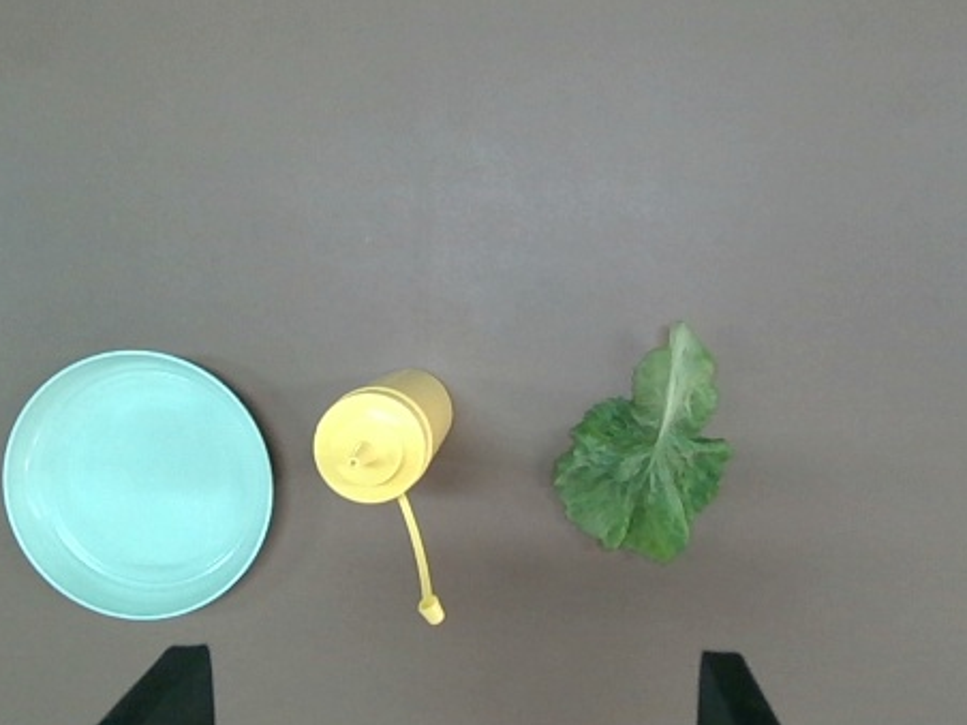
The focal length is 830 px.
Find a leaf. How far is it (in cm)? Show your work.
Location: (647, 460)
Endpoints: (584, 532), (717, 399)
Size in the image = √((717 − 584)² + (532 − 399)²) = 188 px
Real size ≈ 13.8 cm
Distance = focal length × real size / size in the image = 830 × 13.8 / 188 = 60.9 cm
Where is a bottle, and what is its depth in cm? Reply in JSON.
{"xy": [381, 439], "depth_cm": 44.4}
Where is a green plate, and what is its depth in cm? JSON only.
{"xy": [140, 480], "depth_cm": 61.3}
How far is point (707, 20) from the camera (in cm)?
59.3
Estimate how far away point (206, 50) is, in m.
0.601
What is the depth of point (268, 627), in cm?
62.8
